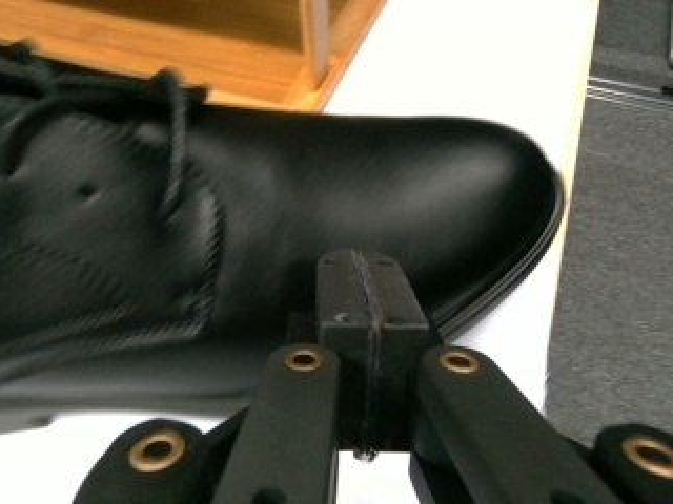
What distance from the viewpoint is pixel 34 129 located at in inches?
4.58

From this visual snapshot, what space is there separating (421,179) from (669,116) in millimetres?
1373

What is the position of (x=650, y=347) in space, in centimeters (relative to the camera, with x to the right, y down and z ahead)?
(58.7, 17.9, 88.8)

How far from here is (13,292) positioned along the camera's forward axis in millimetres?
115

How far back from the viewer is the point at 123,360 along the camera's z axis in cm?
12.3

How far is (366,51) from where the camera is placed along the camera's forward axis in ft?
0.878

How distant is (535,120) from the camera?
0.779 feet

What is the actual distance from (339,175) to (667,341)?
39.19 inches

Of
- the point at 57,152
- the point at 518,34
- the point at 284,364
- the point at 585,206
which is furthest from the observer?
the point at 585,206

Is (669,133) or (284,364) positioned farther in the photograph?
(669,133)

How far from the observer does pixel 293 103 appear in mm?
234

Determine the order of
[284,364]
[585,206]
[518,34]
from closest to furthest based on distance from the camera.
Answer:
1. [284,364]
2. [518,34]
3. [585,206]

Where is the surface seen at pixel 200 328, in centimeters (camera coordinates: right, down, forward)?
(-3.8, 2.1, 12.5)

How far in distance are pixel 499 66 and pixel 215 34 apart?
169mm

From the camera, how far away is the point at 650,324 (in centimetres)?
91.1

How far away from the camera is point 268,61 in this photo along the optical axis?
10.27 inches

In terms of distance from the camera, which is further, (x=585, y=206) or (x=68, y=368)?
(x=585, y=206)

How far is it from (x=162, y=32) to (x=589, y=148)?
3.733ft

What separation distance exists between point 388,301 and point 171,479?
0.152 feet

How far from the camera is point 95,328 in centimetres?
12.0

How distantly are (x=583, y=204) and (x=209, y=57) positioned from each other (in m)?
1.015

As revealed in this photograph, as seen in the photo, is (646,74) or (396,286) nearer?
(396,286)

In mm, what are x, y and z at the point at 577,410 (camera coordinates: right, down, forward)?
(424, 281, 831)
